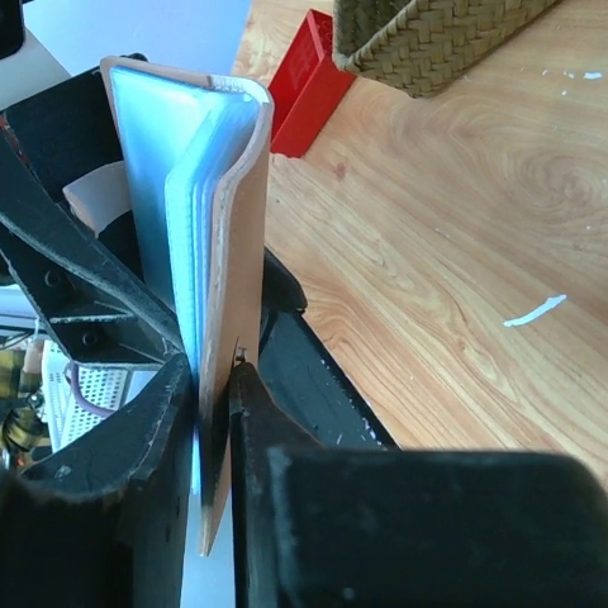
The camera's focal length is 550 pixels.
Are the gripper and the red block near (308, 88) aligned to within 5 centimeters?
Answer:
no
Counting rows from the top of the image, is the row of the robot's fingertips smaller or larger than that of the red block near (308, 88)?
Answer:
The row number is larger for the robot's fingertips.
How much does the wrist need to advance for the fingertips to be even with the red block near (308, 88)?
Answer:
31.5 centimeters more.
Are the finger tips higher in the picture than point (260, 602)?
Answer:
Yes.
